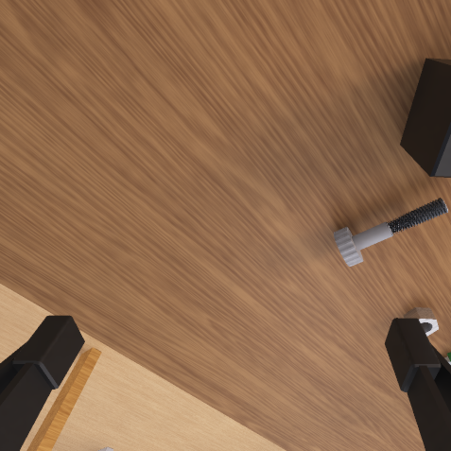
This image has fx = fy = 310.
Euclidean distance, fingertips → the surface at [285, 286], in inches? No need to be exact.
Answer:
~8in
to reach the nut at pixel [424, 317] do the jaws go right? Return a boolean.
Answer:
True
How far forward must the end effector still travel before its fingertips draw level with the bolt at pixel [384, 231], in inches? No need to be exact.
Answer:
~5in
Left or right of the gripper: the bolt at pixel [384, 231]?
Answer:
Right
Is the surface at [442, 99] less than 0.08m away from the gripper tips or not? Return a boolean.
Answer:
False
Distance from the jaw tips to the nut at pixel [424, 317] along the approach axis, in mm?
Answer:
~135mm
